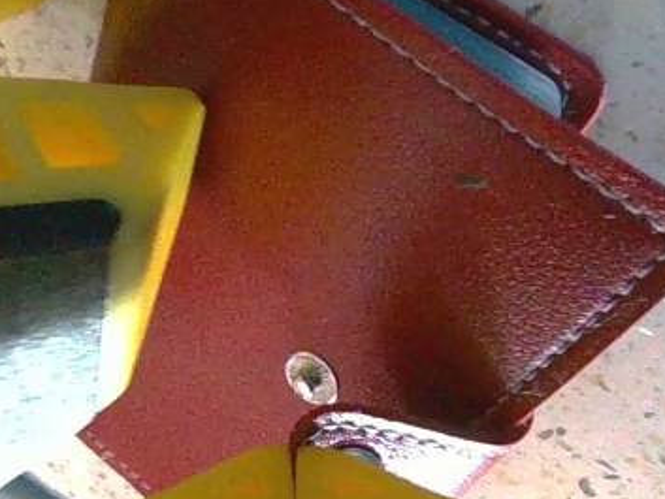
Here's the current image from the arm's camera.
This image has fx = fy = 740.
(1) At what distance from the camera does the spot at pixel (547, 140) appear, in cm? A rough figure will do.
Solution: Approximately 8 centimetres.
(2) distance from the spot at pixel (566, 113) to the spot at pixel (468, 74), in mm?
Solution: About 17 millimetres.
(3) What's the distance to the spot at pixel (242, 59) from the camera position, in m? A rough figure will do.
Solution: 0.10 metres, roughly.
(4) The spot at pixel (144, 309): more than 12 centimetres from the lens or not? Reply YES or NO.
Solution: NO.
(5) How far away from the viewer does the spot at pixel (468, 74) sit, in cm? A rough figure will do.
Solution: I'd say 8 centimetres.
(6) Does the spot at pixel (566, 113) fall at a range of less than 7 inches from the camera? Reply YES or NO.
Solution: YES.
